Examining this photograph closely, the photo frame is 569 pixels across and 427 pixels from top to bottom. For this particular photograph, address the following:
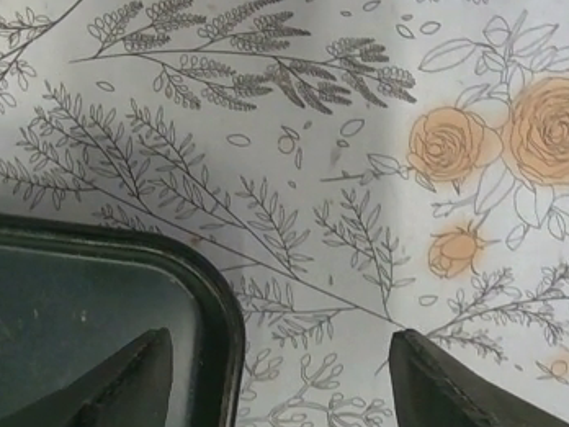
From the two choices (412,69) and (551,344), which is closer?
(412,69)

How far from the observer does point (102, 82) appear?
0.216m

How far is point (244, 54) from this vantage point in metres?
0.218

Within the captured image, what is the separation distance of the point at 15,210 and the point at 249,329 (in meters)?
0.092

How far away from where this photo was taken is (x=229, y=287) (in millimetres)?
210

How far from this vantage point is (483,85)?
227 mm

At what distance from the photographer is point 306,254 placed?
23.2 centimetres

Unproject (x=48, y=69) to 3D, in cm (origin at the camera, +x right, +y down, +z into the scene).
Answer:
(-7.8, -4.7, 21.4)

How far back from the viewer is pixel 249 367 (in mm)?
238

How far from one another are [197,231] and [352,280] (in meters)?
0.059

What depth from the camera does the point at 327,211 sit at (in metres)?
0.230

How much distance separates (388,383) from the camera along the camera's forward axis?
0.801 feet

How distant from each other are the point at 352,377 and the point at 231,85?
0.382ft

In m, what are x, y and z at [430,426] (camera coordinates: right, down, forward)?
(0.025, 0.037, 0.107)

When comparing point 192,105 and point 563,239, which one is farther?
point 563,239

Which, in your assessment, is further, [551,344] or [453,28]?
[551,344]

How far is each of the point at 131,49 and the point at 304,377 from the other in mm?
132

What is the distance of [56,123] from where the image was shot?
21.7cm

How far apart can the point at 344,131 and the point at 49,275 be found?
11.5cm

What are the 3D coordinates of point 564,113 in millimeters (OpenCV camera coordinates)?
(100, -35, 231)

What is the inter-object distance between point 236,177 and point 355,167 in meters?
0.042
